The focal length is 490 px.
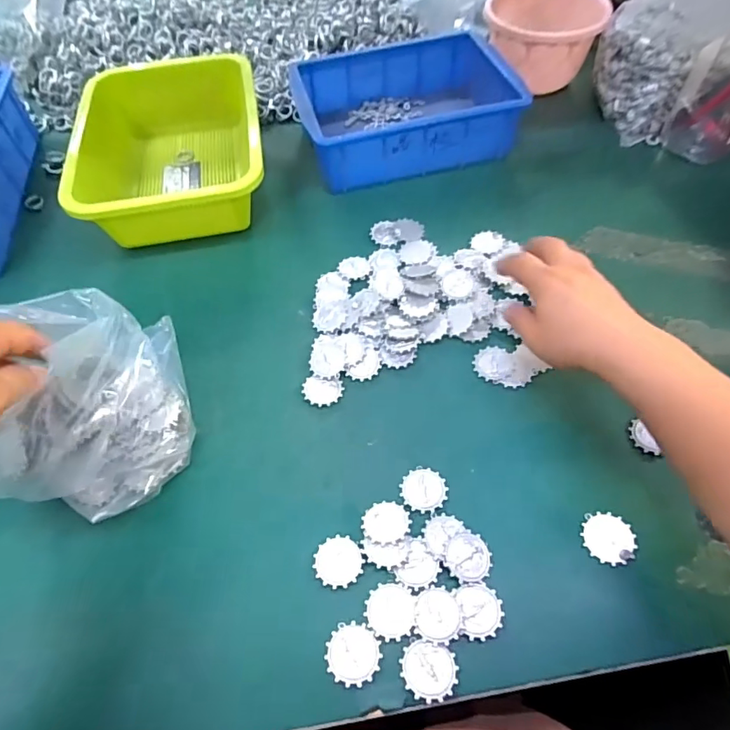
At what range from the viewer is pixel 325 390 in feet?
1.363

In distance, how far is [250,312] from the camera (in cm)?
47.2

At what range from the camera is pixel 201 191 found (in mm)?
469

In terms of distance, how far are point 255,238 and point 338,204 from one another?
0.330ft

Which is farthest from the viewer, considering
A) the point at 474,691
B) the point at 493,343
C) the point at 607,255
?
the point at 607,255

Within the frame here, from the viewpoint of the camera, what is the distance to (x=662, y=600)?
12.84 inches

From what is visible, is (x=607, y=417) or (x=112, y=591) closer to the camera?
(x=112, y=591)

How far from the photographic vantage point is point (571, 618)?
321 millimetres

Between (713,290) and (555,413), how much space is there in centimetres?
22.0

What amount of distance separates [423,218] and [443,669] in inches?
16.15

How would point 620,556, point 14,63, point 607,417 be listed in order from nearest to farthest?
point 620,556, point 607,417, point 14,63

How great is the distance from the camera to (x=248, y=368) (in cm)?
43.5

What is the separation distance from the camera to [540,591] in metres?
0.329

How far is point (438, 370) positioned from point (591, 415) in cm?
12.6

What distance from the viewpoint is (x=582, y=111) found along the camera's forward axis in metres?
0.608

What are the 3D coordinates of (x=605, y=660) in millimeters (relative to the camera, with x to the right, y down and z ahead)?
(149, 183, 311)

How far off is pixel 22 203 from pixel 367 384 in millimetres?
472

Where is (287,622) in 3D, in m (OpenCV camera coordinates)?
(-0.051, 0.168, 0.323)

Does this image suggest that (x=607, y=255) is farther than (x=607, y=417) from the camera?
Yes

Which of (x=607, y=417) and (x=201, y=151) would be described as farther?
(x=201, y=151)

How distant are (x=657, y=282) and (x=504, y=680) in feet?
1.246

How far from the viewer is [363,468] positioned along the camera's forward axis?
14.96 inches

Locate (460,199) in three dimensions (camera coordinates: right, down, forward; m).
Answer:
(0.106, -0.183, 0.545)
